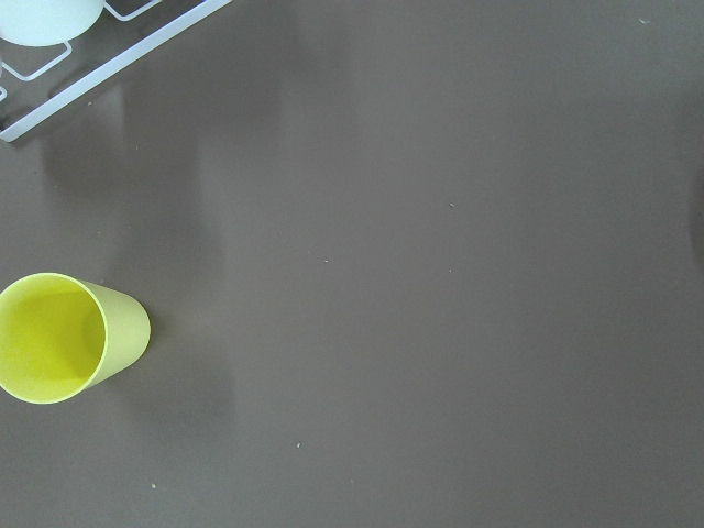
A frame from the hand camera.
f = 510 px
How far does the yellow cup at (61, 336) lie from the point of view of this shot? Use a full sentence.

Relative to the camera, the yellow cup at (61, 336) sits at a depth of 0.349 m.

How far does the spot at (92, 361) lie from the point of view of this shot? Use a full sentence.

Relative to the camera, the spot at (92, 361) sits at a depth of 0.367 m.

How far does the spot at (569, 202) lie from the point of view of this shot? Use a full sentence.

Relative to the camera, the spot at (569, 202) sits at a depth of 0.371 m.

How far does the spot at (108, 508) lie from the point of view of this shot? Use a full sentence.

Relative to the camera, the spot at (108, 508) sits at a depth of 0.367 m.

How far does the spot at (592, 273) lie from the point of view of this shot? Use a full sentence.

Relative to the camera, the spot at (592, 273) sits at a depth of 0.367 m.

How far does the spot at (172, 17) lie from the point of view of this shot? Use a full sentence.

Relative to the camera, the spot at (172, 17) sits at a depth of 0.390 m.

What's the range from the camera to the spot at (263, 186)? Use a full sentence.

The distance from the camera to the spot at (263, 186) comes out to 0.380 m.

